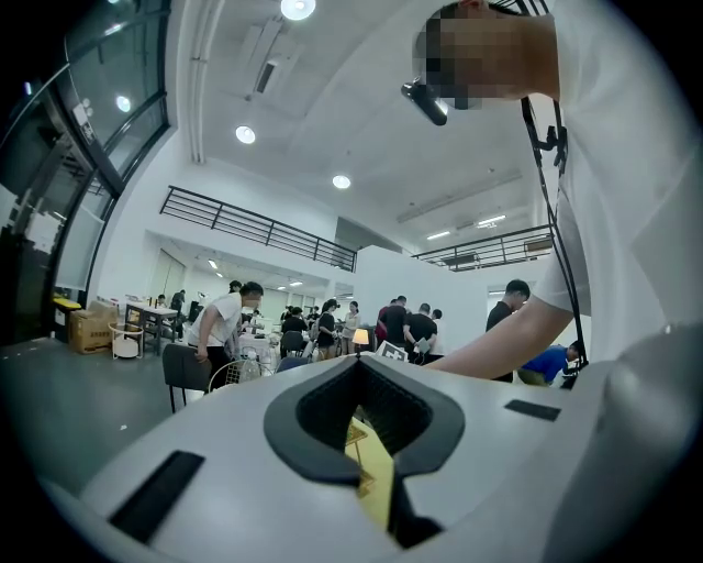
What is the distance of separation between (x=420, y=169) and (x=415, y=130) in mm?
1272

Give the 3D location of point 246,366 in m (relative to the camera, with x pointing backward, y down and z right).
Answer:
(-0.544, 0.347, -0.418)

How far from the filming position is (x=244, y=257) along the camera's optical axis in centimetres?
354.0

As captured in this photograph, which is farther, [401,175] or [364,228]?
[364,228]

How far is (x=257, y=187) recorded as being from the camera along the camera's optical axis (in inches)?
155.98

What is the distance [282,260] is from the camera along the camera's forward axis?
13.398 ft

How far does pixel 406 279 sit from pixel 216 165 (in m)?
5.858

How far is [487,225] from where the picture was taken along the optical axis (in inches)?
223.11

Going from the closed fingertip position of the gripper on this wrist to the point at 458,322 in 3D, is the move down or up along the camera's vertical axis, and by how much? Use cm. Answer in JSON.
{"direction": "down", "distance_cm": 78.0}

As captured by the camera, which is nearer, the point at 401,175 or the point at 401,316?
the point at 401,316

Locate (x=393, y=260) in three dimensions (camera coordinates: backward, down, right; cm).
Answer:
(-431.0, -48.8, 107.7)

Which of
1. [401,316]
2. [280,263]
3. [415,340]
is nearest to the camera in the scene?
[415,340]

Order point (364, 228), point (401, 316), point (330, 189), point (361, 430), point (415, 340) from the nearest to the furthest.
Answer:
point (361, 430) < point (415, 340) < point (401, 316) < point (330, 189) < point (364, 228)

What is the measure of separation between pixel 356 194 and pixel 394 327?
4.917 meters

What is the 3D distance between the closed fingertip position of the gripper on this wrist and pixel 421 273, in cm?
384.2

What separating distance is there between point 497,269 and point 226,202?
7.105 meters

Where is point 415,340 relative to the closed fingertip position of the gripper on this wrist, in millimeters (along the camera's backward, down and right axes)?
(-2283, 903, 959)

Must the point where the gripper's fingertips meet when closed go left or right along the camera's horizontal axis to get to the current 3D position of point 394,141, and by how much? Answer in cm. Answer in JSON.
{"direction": "right", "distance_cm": 107.7}

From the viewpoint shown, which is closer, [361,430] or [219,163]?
[361,430]

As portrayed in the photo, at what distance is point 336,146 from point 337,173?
892mm

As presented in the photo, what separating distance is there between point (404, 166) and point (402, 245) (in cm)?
396.8

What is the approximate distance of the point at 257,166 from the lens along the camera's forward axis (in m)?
3.877

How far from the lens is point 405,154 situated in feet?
12.678

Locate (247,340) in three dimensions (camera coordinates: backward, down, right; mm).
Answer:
(-2330, 998, -1696)

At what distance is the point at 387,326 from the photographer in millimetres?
3093

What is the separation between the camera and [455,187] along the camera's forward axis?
456.3 cm

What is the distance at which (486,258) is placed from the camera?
441.8 cm
